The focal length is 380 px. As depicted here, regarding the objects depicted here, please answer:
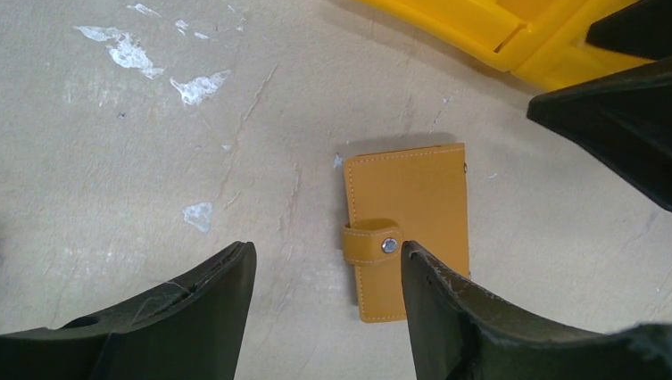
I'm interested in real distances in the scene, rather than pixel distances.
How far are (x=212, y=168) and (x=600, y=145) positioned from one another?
19.5 centimetres

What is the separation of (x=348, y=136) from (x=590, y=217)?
0.643 ft

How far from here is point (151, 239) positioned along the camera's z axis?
215 mm

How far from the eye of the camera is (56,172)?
200 mm

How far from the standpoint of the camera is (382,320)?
9.31 inches

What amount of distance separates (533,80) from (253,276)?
18.8 centimetres

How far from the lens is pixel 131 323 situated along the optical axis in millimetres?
71

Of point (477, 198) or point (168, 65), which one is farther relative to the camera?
point (477, 198)

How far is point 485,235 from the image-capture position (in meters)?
0.261

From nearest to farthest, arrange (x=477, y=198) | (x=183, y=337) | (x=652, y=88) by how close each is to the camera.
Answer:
(x=183, y=337) → (x=652, y=88) → (x=477, y=198)

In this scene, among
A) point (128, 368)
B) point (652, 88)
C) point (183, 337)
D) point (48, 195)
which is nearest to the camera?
point (128, 368)

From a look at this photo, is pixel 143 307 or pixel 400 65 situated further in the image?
pixel 400 65

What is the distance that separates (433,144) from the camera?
24.2 cm

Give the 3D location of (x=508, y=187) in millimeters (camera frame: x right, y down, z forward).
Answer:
(118, -2, 259)

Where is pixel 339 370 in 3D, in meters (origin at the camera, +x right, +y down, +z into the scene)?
(0.002, 0.120, 0.254)

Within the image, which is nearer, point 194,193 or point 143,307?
point 143,307

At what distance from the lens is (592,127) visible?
16.8 cm

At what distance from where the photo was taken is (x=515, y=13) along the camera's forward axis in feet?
0.667

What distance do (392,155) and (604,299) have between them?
22.2 centimetres

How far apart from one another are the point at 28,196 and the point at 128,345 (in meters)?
0.184

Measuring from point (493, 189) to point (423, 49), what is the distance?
104mm

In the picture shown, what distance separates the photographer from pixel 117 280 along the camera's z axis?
21.5 cm

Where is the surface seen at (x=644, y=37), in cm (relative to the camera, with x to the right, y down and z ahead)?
(16.1, -7.9, 19.3)
